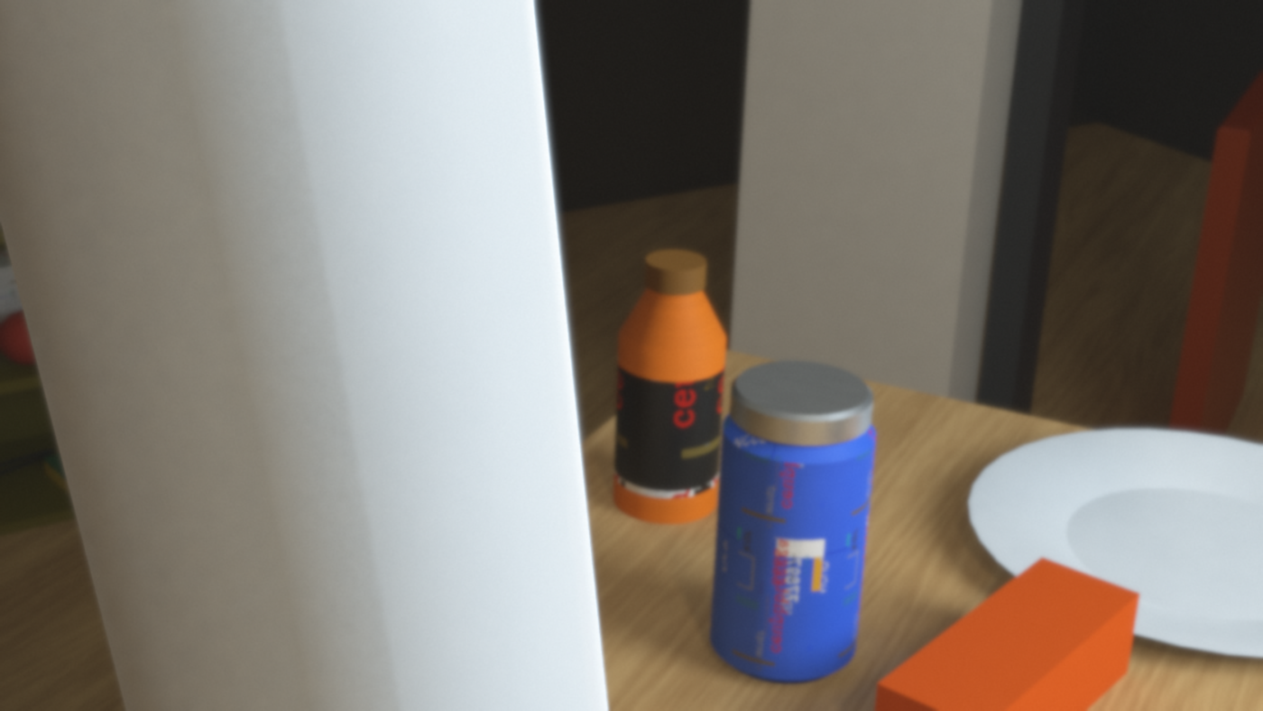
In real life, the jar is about 5.5 in long.
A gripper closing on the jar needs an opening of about 2.5 in.
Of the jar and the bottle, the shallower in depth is the jar.
